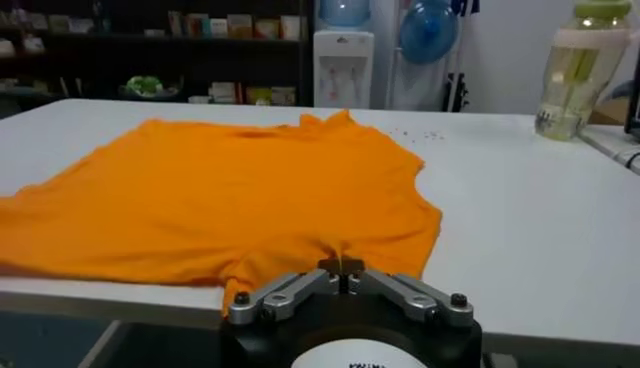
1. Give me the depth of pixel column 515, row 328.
0.270 meters
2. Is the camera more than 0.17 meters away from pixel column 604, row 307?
yes
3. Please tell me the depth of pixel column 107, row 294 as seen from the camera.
0.293 meters
